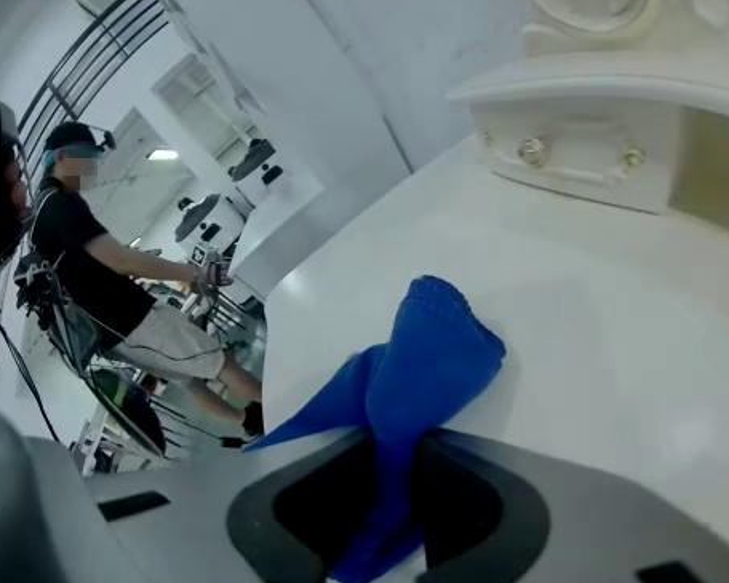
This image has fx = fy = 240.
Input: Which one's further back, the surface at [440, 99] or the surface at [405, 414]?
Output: the surface at [440, 99]
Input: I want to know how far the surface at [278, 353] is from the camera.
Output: 9.0 inches
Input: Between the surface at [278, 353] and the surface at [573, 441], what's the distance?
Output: 9.3 inches
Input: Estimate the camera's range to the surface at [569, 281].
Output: 4.3 inches
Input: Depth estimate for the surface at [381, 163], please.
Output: 25.8 inches
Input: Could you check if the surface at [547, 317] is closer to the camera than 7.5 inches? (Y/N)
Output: Y
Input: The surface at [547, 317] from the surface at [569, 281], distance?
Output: 1.1 inches
